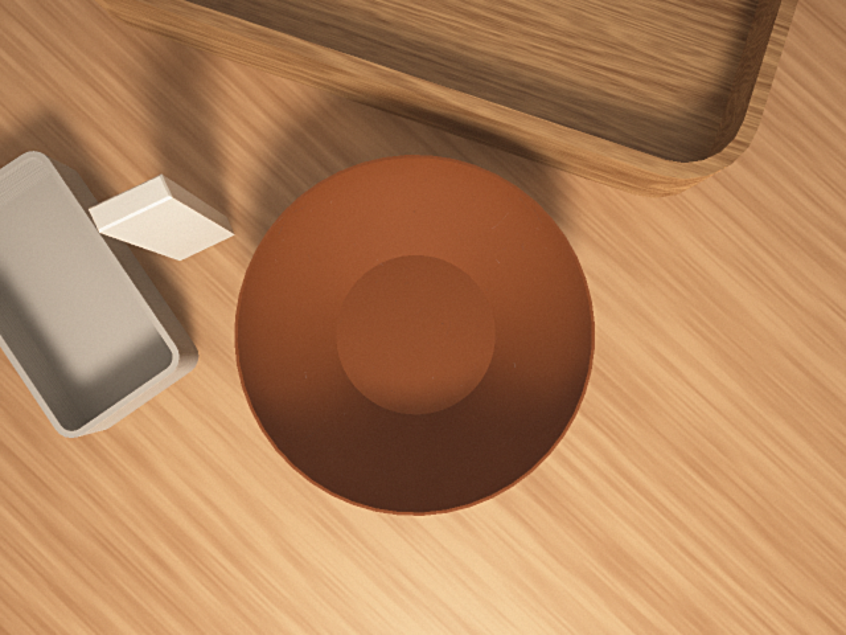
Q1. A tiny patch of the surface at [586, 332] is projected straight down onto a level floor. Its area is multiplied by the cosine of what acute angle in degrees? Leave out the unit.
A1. 63

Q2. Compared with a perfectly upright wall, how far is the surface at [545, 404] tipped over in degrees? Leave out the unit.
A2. 41

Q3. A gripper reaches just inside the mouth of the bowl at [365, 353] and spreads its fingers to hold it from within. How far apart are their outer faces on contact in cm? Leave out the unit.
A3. 14

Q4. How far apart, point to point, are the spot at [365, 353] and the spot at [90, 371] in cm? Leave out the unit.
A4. 13

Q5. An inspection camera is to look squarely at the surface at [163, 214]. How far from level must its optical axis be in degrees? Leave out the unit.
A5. 0

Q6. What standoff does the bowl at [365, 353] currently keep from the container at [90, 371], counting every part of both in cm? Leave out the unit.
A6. 4

